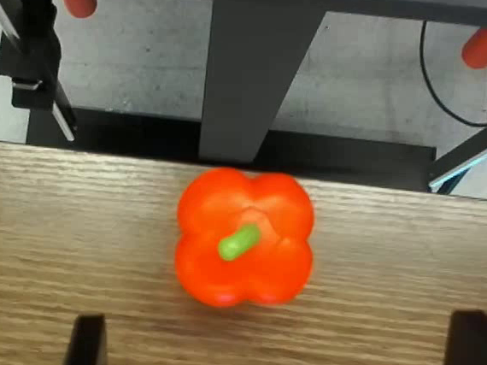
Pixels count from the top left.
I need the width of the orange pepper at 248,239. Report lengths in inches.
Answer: ~1.6 inches.
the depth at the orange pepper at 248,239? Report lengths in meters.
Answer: ~0.191 meters.
